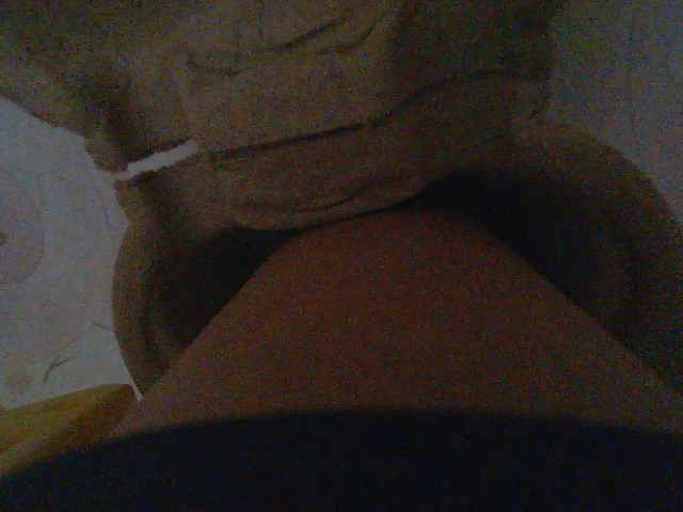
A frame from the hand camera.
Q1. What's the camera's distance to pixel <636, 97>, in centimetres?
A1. 9.1 centimetres

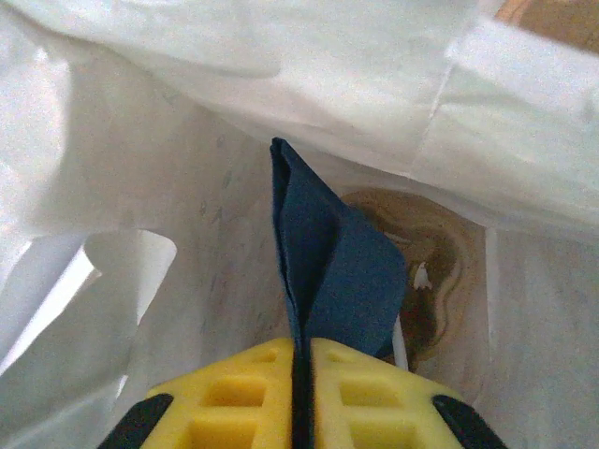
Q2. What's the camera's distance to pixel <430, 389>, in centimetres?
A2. 6.6 centimetres

